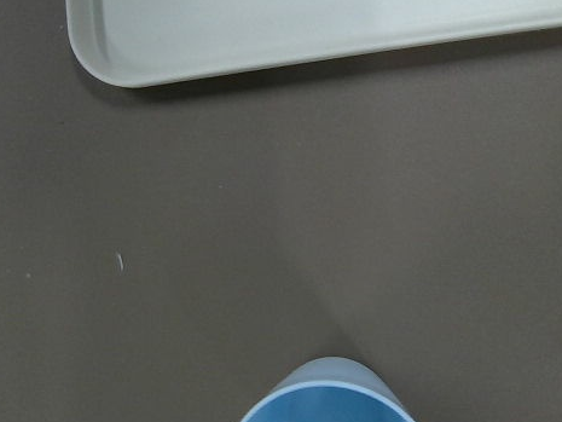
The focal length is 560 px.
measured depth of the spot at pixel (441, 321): 0.271 meters
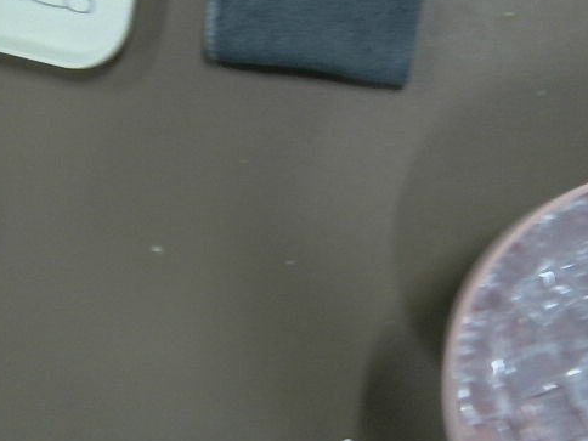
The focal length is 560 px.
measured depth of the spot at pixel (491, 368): 0.288 meters
